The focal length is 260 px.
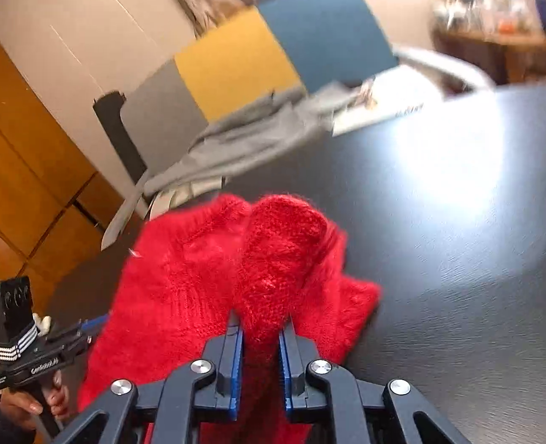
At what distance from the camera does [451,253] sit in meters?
0.178

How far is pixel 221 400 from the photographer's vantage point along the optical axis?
0.205ft

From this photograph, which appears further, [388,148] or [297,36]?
[297,36]

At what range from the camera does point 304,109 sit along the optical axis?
73.0 cm

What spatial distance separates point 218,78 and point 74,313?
899mm

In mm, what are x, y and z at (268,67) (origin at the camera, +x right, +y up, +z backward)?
(-10, 556, -815)

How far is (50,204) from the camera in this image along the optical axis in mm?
991

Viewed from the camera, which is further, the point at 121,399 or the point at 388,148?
the point at 388,148

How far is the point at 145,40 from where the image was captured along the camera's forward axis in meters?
0.924

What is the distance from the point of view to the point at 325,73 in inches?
31.47

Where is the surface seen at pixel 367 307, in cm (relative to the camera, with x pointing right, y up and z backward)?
(6.8, -5.9, -17.0)

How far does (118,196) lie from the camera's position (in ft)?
4.908

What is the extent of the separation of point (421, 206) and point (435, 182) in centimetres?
4.2

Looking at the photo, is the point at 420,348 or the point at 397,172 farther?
the point at 397,172

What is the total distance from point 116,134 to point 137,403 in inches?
53.57

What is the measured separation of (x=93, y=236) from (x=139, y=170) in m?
0.456

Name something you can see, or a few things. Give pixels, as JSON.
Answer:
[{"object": "sweater", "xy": [191, 280]}]

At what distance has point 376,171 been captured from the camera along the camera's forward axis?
0.988 feet
